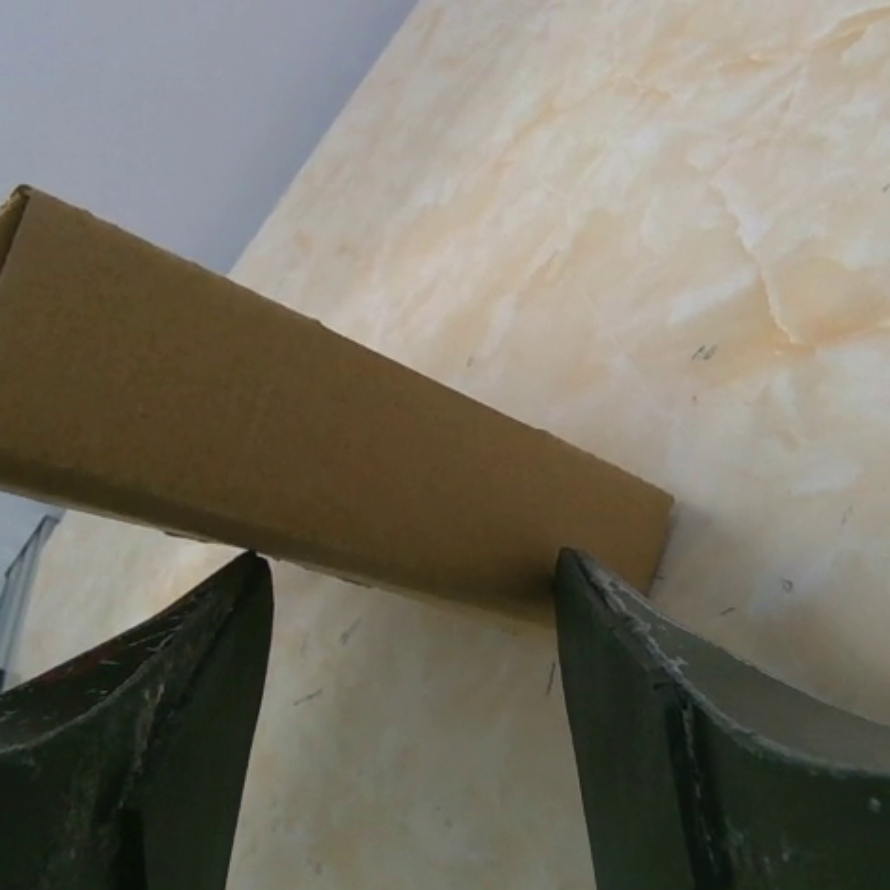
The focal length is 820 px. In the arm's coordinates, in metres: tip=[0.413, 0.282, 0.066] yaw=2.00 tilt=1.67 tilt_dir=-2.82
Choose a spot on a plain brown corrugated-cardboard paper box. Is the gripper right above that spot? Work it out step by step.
Plain brown corrugated-cardboard paper box: at (132, 394)
Where the gripper would land: (583, 674)
Error right in the image ≈ 0.011 m (measured parallel to the ground, though from here the point appears left of the landing spot)
Error up in the image ≈ -0.014 m (measured parallel to the ground, though from here the point appears above the landing spot)
Image right, in the arm's axes = (cos(yaw), sin(yaw)) = (cos(2.00), sin(2.00)) = (-0.416, 0.909)
Image up, in the arm's axes = (-sin(yaw), cos(yaw)) = (-0.909, -0.416)
Move = error right × image right + error up × image up = 0.011 × (-0.416, 0.909) + (-0.014) × (-0.909, -0.416) = (0.008, 0.016) m
New position = tip + move = (0.413, 0.282) + (0.008, 0.016) = (0.421, 0.298) m
Length of the move = √(0.008² + 0.016²) = 0.018 m
Lined up (within 0.02 m)? 0.018 < 0.02, so yes
